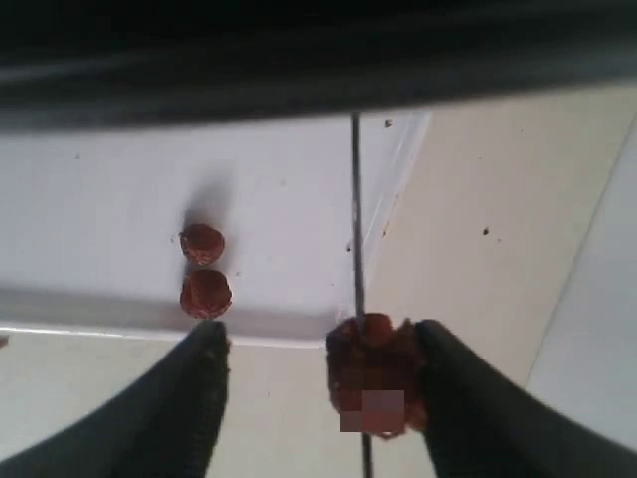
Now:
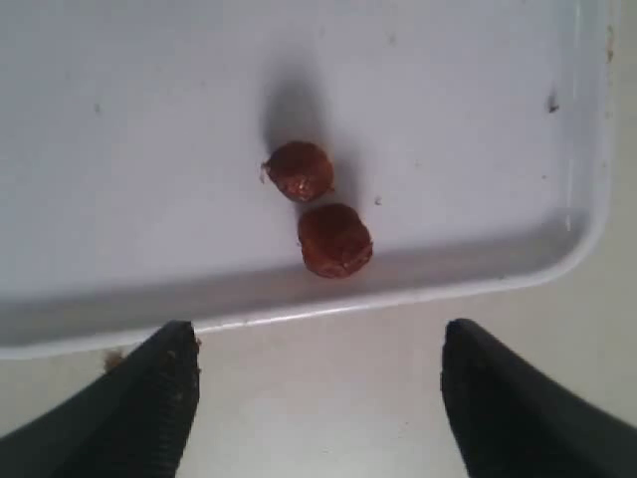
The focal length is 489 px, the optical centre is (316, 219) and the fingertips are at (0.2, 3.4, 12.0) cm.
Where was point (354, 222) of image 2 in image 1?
[224, 286]
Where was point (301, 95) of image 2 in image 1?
[215, 197]
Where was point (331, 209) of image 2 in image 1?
[213, 274]
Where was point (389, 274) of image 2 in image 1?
[235, 323]
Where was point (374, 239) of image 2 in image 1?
[232, 299]
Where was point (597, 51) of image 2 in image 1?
[379, 228]
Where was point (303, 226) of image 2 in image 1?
[191, 280]
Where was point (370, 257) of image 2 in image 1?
[226, 310]
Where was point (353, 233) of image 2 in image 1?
[222, 293]
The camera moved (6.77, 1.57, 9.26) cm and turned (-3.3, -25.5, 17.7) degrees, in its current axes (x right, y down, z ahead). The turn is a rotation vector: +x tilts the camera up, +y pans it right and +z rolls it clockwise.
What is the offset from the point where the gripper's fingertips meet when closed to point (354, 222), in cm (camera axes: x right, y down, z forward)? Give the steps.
Same point in image 1: (224, 286)
Lens distortion: small
With the camera's turn undone = (224, 286) rotated by (3.3, 25.5, -17.7) degrees = (463, 250)
Parallax in x = 463 - 354 = 109 px
Pixels from centre = 463 - 316 = 147 px
Depth = (focal length * move right - pixels from centre * move ahead) / parallax = (489 * 6.77 - 147 * 9.26) / 109 = (3310.53 - 1361.22) / 109 = 1949.31 / 109 = 17.9 cm
Right of the camera = (x - centre x) * depth / focal length = (354 - 316) * 17.9 / 489 = 1.4 cm
Down from the camera = (y - centre y) * depth / focal length = (222 - 219) * 17.9 / 489 = 0.1 cm
From the fingertips = (right, down, depth) - fingertips = (1.4, 0.1, 17.9) - (0.2, 3.4, 12.0) = (1.2, -3.3, 5.9) cm
Is that point where the fingertips would close? no
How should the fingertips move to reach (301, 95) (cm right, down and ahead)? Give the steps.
Same point in image 1: (215, 197)
Lens distortion: small
With the camera's turn undone = (215, 197) rotated by (3.3, 25.5, -17.7) degrees = (426, 166)
Parallax in x = 426 - 301 = 125 px
Pixels from centre = 426 - 316 = 110 px
Depth = (focal length * move right - pixels from centre * move ahead) / parallax = (489 * 6.77 - 110 * 9.26) / 125 = (3310.53 - 1018.6) / 125 = 2291.93 / 125 = 18.3 cm
Right of the camera = (x - centre x) * depth / focal length = (301 - 316) * 18.3 / 489 = -0.6 cm
Down from the camera = (y - centre y) * depth / focal length = (95 - 219) * 18.3 / 489 = -4.6 cm
From the fingertips = (right, down, depth) - fingertips = (-0.6, -4.6, 18.3) - (0.2, 3.4, 12.0) = (-0.8, -8.0, 6.3) cm
Is that point where the fingertips would close? no
